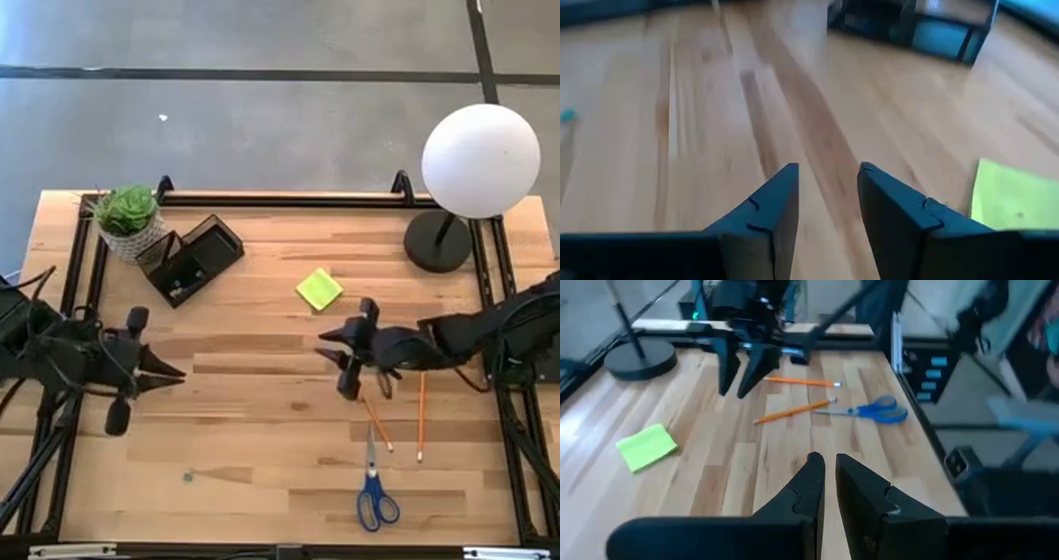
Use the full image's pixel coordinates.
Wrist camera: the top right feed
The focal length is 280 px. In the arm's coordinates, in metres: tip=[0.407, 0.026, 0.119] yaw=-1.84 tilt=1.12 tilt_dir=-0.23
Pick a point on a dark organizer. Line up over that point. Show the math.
Dark organizer: pixel (911, 16)
Going straight down, the gripper lands at: (832, 273)
Offset right in the picture ≈ 0.124 m
Offset up in the picture ≈ 0.305 m
Picture right, in the arm's axes = (cos(yaw), sin(yaw)) = (cos(-1.84), sin(-1.84)) = (-0.266, -0.964)
Picture up, in the arm's axes = (-sin(yaw), cos(yaw)) = (0.964, -0.266)
Move = offset right * picture right + offset up * picture up = 0.124 * (-0.266, -0.964) + 0.305 * (0.964, -0.266) = (0.261, -0.201) m
Target = tip + move = (0.407, 0.026) + (0.261, -0.201) = (0.668, -0.175) m
Length of the move = sqrt(0.261^2 + (-0.201)^2) = 0.329 m
Already lined up (within 0.02 m)? 0.329 >= 0.02, so no
